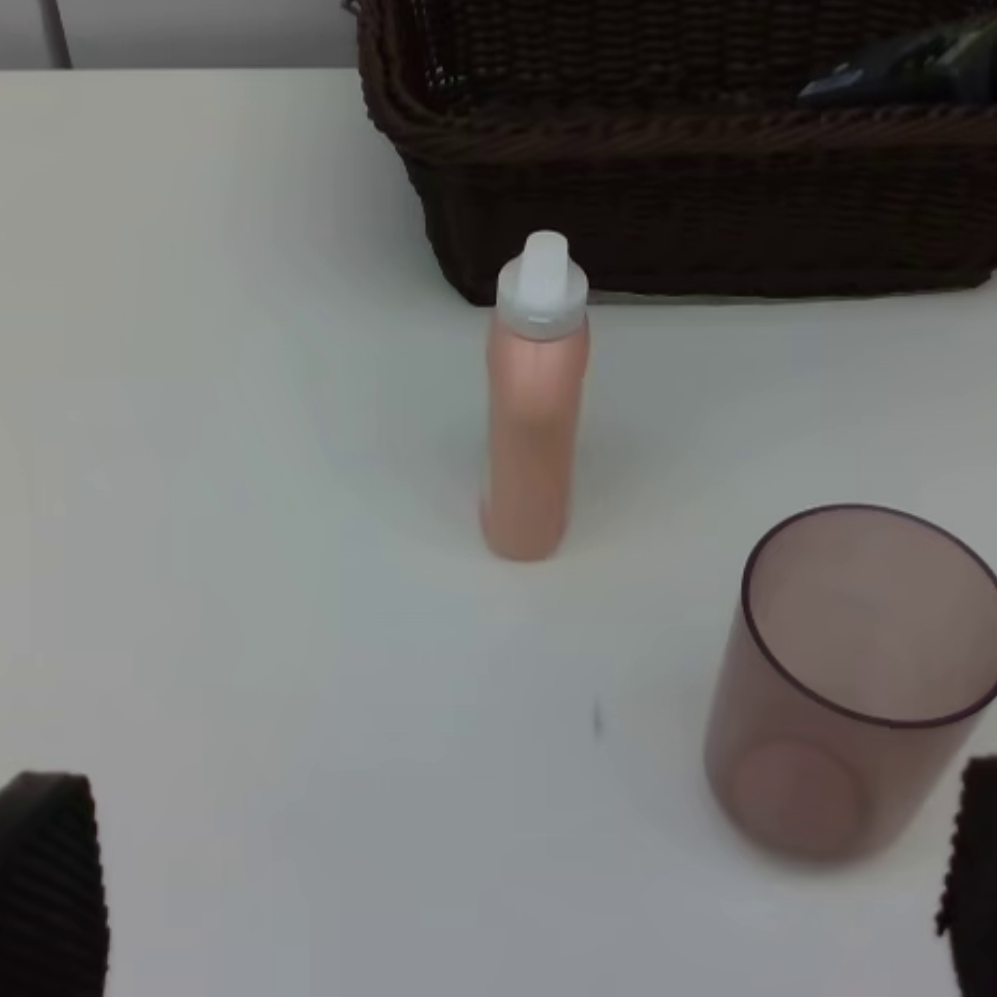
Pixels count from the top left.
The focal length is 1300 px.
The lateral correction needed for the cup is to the right.
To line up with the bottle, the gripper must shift right.
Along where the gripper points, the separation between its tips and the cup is 24.3 cm.
